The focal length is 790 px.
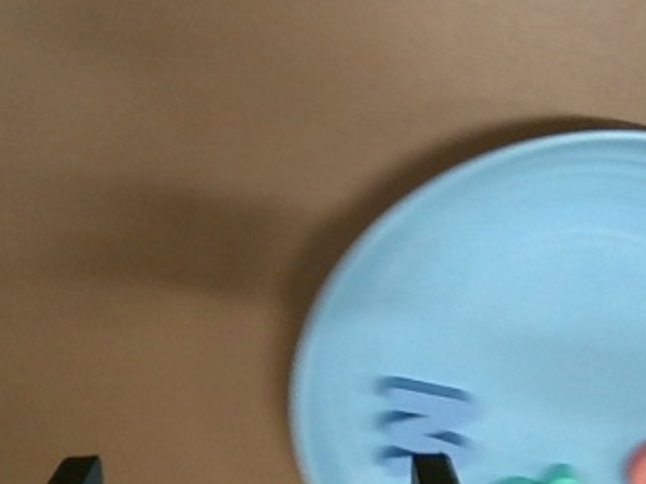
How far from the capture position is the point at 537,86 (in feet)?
0.825

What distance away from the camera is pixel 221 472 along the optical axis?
0.309 meters

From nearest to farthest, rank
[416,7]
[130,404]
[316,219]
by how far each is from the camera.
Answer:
[416,7], [316,219], [130,404]

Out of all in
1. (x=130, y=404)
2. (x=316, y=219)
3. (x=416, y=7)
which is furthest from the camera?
(x=130, y=404)

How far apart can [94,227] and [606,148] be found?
17.3cm

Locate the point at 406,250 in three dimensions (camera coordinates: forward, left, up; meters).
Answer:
(0.266, -0.028, -0.002)

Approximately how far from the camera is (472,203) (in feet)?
0.849

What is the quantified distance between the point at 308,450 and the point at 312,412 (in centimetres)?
1.3

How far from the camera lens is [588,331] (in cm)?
27.8

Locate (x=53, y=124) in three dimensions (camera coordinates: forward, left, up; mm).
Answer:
(261, 91, 40)

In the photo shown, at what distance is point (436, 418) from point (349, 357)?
0.129ft

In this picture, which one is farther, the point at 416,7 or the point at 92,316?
the point at 92,316

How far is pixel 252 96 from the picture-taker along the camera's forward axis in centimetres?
25.6

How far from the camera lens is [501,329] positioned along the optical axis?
0.279 m

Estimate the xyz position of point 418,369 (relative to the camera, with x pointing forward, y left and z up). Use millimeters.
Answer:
(286, -34, -46)

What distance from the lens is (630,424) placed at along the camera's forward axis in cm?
29.0

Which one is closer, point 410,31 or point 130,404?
point 410,31

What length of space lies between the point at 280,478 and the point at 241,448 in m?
0.020

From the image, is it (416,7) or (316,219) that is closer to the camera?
(416,7)

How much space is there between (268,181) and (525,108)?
0.088m

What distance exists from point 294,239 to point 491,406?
3.73 inches

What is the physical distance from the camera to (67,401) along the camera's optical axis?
0.300 meters

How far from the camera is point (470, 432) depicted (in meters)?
0.294
